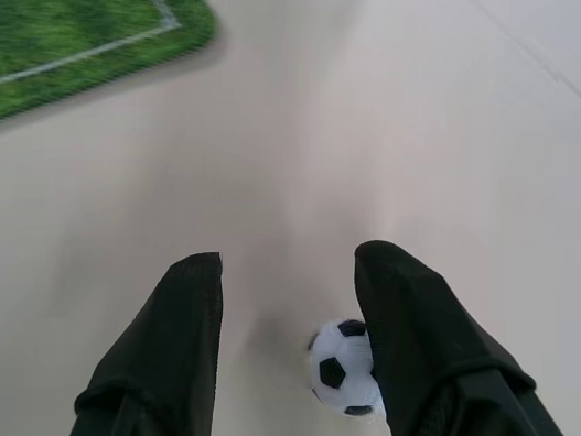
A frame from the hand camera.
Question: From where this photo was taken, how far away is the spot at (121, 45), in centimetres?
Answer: 14.9 centimetres.

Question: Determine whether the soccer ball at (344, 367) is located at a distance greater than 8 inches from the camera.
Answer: No.

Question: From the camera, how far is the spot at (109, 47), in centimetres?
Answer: 14.8 centimetres.

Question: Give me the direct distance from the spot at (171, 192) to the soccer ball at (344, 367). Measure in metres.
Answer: 0.074 metres.

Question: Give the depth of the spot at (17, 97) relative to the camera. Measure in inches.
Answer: 5.3 inches.

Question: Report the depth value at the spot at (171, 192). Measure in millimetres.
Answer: 130 millimetres.

